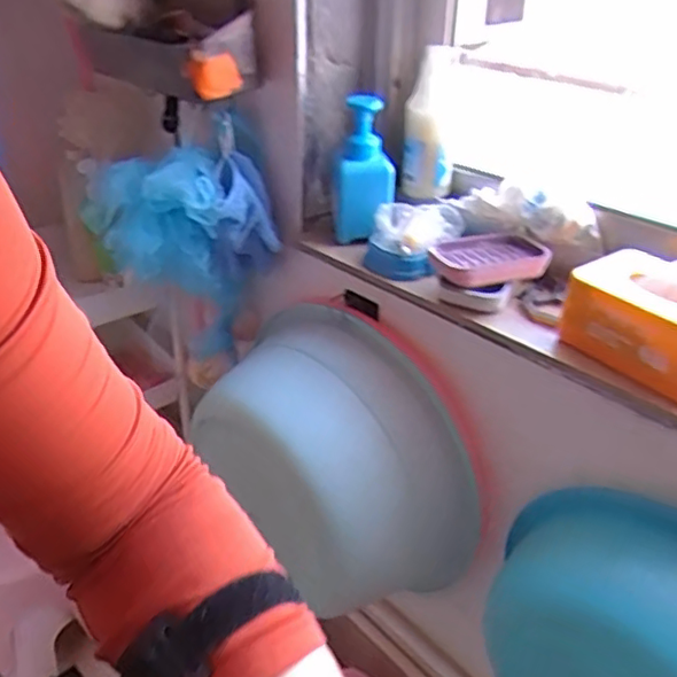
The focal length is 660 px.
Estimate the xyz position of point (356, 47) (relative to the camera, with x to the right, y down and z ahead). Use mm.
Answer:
(20, -327, 743)

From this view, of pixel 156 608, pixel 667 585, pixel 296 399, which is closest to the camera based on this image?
pixel 156 608

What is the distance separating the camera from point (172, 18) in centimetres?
76.8

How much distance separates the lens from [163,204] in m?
0.828

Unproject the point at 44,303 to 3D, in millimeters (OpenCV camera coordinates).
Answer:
(-113, -13, 253)

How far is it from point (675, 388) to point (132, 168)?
0.659 m

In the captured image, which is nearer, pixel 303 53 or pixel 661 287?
pixel 661 287

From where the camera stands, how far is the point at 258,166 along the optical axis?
0.842 metres

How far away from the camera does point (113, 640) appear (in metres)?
0.308

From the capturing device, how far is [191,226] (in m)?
0.842

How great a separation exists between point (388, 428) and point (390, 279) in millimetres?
170

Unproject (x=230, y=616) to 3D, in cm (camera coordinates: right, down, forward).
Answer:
(-4.6, 11.9, 28.4)

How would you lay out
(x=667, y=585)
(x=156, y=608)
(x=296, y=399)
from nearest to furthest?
(x=156, y=608), (x=667, y=585), (x=296, y=399)

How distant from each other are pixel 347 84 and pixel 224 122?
163mm

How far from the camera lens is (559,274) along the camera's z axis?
27.81 inches

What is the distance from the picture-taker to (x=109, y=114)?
3.165ft

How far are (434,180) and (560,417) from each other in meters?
0.307

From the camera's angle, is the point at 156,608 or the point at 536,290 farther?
the point at 536,290

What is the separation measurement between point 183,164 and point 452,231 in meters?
0.328

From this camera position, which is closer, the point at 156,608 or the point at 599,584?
the point at 156,608

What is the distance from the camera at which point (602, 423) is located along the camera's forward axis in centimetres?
64.7

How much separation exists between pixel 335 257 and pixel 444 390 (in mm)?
208

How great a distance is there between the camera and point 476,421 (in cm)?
76.6
